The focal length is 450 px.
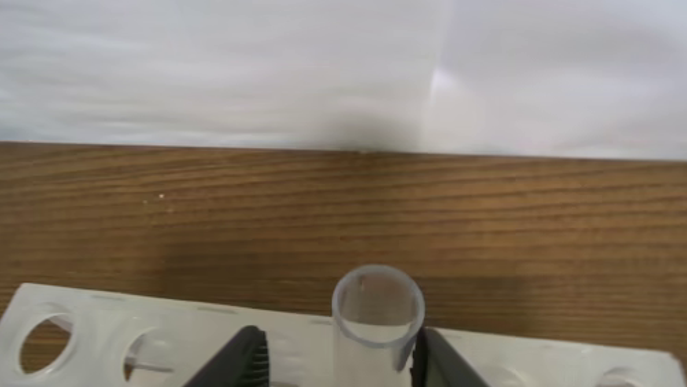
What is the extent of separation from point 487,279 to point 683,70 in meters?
0.137

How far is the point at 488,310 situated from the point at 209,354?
146mm

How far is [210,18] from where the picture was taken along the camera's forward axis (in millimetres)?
210

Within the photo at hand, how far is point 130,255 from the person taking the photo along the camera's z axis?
0.777 feet

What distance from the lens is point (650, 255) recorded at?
230 mm

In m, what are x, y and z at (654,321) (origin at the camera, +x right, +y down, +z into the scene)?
(0.148, 0.061, 0.210)

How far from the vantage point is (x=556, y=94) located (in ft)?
0.768

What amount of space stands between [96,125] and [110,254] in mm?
87

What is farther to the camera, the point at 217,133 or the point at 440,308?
the point at 217,133

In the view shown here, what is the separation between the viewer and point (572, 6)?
0.641 ft

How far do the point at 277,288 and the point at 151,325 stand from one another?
0.105 meters

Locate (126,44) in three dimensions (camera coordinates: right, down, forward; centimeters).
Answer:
(-10.8, -7.4, 22.5)

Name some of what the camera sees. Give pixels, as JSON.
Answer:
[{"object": "clear test tube", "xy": [379, 324]}]

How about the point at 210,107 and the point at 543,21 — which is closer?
the point at 543,21

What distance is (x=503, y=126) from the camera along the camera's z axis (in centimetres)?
25.5

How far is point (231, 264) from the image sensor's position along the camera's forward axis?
0.233m

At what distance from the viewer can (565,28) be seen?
0.669ft

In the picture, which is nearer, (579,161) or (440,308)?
(440,308)
